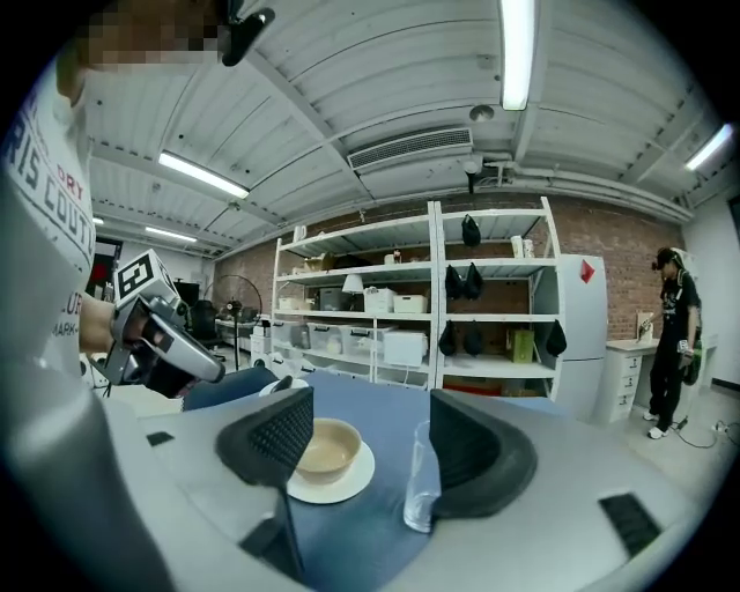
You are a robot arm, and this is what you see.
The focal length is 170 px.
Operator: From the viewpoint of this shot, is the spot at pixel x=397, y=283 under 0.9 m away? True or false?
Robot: False
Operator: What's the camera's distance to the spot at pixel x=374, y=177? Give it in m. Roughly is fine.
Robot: 1.7
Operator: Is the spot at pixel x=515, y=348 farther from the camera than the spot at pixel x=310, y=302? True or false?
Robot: False
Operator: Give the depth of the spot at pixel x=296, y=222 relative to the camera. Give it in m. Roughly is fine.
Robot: 2.7
